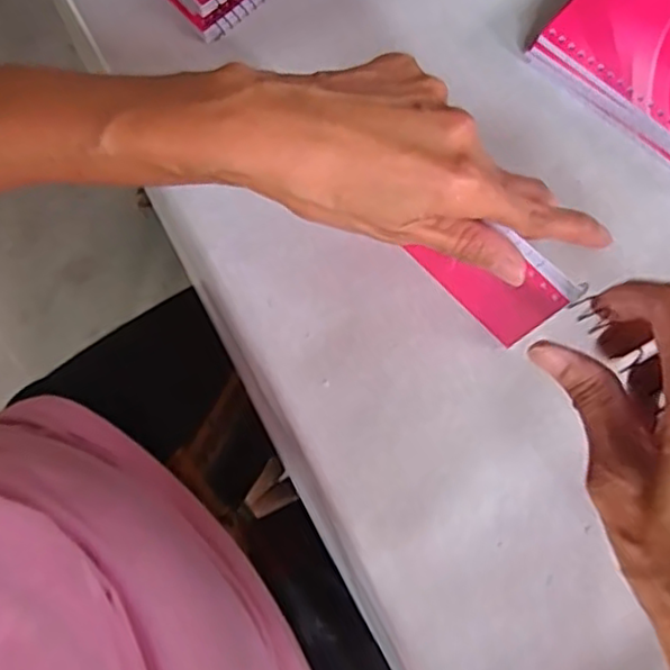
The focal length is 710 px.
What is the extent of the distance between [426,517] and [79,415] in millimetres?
268

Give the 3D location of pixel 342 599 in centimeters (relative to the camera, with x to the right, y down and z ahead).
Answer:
(0.3, 16.3, 49.8)

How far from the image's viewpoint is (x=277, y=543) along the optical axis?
544 millimetres

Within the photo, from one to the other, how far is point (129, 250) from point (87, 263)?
8.2 cm

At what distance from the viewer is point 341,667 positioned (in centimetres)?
48.6

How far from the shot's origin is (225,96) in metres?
0.26

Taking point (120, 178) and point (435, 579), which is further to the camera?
point (435, 579)

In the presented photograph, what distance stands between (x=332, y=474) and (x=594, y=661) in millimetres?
136

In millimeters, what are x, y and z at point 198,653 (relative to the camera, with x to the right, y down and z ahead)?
(-70, 156, 397)

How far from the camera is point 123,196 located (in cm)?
124.9

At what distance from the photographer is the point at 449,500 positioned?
1.161 feet

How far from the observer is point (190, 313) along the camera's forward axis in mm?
566

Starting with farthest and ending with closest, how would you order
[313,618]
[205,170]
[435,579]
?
1. [313,618]
2. [435,579]
3. [205,170]

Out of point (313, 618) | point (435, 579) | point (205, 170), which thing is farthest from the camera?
point (313, 618)

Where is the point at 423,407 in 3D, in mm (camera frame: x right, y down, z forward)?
(42, 32, 360)

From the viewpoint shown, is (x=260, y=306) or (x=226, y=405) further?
(x=226, y=405)

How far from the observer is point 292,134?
0.26 metres

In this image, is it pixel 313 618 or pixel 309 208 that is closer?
pixel 309 208

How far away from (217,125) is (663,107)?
24.4cm

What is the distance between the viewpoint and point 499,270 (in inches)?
11.63

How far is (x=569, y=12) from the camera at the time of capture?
0.37 metres

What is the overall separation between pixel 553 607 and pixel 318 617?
181 mm

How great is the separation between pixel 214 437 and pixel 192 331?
8.2cm
